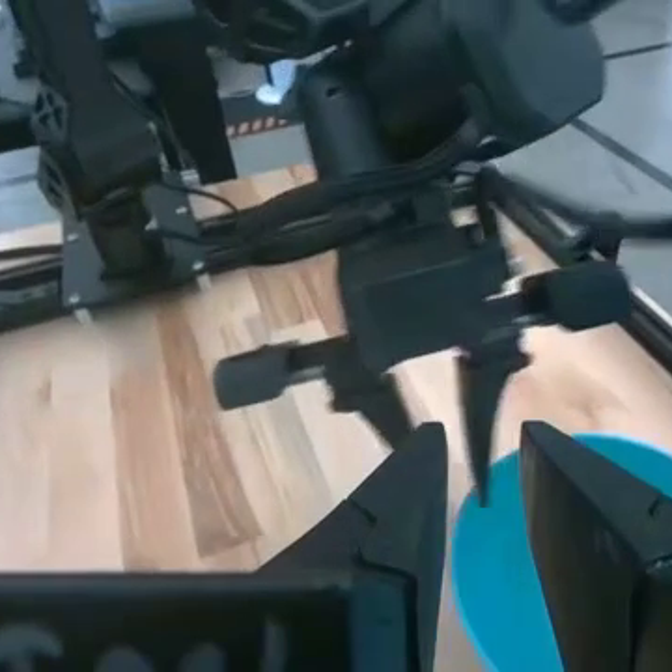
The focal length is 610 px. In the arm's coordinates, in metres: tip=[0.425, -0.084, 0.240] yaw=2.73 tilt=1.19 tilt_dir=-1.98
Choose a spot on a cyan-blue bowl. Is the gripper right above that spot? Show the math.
Cyan-blue bowl: pixel (493, 575)
Where the gripper would land: below the picture
Gap right in the picture ≈ 0.023 m
Gap up in the picture ≈ 0.080 m
Picture right, in the arm's axes = (cos(yaw), sin(yaw)) = (cos(2.73), sin(2.73)) = (-0.916, 0.400)
Picture up, in the arm's axes = (-sin(yaw), cos(yaw)) = (-0.400, -0.916)
Move = gap right * picture right + gap up * picture up = 0.023 * (-0.916, 0.400) + 0.080 * (-0.400, -0.916) = (-0.053, -0.064) m
New position = tip + move = (0.425, -0.084) + (-0.053, -0.064) = (0.372, -0.148) m
Length of the move = sqrt((-0.053)^2 + (-0.064)^2) = 0.083 m
Lined up (within 0.02 m)? 0.083 >= 0.02, so no
